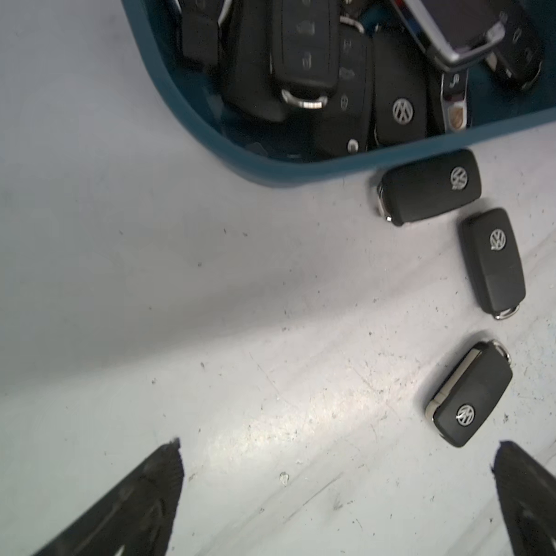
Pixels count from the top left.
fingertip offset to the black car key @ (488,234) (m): 0.104 right, 0.022 up, 0.125 forward
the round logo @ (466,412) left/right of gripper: right
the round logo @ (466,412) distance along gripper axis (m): 0.078
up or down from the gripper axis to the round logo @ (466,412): down
